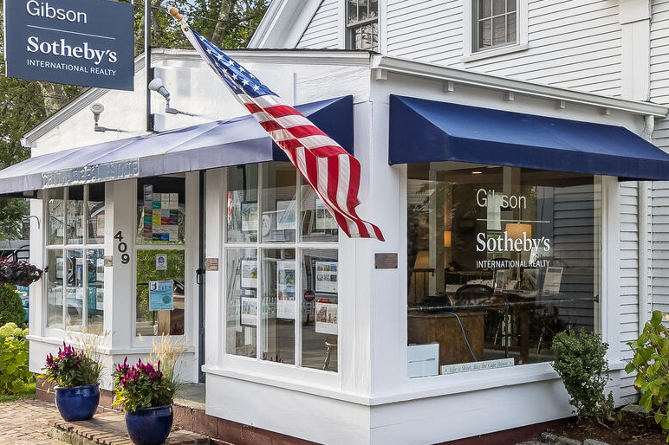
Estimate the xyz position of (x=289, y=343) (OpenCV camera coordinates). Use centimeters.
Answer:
(-34, 103, 771)

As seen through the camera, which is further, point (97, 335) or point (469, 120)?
point (97, 335)

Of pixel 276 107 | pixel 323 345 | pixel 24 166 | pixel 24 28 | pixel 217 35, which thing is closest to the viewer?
pixel 276 107

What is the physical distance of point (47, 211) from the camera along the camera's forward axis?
12191mm

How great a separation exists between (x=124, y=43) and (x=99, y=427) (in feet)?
13.1

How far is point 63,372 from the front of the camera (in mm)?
9806

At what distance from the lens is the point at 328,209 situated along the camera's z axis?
271 inches

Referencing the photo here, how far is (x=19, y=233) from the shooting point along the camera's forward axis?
44182 mm

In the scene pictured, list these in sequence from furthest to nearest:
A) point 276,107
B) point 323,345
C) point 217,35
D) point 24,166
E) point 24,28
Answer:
point 217,35
point 24,166
point 24,28
point 323,345
point 276,107

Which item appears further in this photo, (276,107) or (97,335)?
(97,335)

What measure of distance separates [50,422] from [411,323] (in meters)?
5.29

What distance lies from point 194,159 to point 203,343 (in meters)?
3.57

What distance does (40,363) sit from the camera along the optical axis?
12435 mm

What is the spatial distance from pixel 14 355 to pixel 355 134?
7750 millimetres

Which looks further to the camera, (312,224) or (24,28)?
(24,28)

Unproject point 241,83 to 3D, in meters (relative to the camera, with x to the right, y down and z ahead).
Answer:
(-0.64, -1.00, 6.41)

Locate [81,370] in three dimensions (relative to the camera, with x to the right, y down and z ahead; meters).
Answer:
(-2.56, 1.53, 9.85)

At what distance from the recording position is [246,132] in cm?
735

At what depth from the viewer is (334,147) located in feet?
20.4

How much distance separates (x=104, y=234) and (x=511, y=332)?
5303 mm

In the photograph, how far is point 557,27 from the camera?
401 inches

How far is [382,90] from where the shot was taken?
689cm

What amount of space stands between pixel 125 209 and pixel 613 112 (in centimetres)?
568
